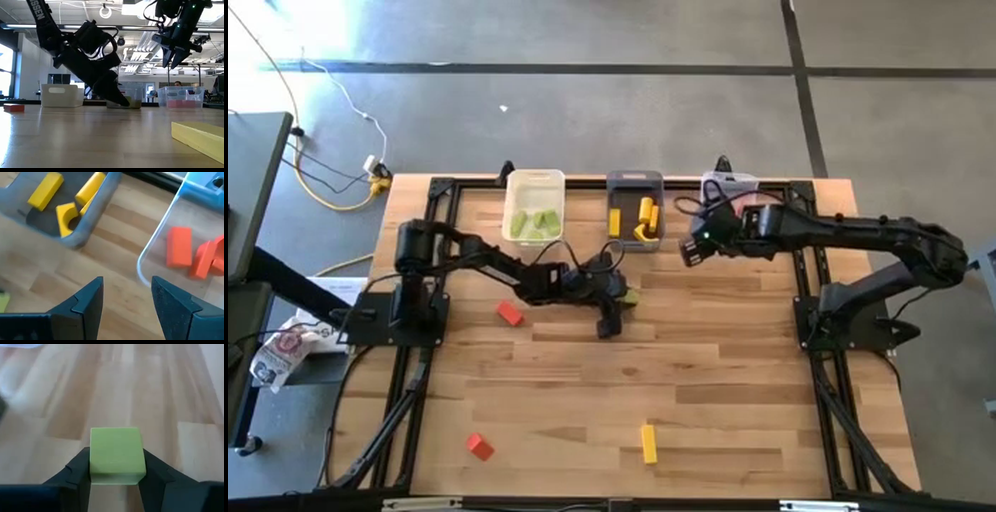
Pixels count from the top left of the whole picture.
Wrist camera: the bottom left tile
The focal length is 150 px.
Let's figure out how wide the light green cube at pixel 117,455 is. Answer in a sentence.
To fit around the light green cube at pixel 117,455, the fingers should spread 3.1 cm.
Where along the depth axis is the light green cube at pixel 117,455, counting from the camera? Answer in a sentence.
The depth of the light green cube at pixel 117,455 is 8.4 cm.
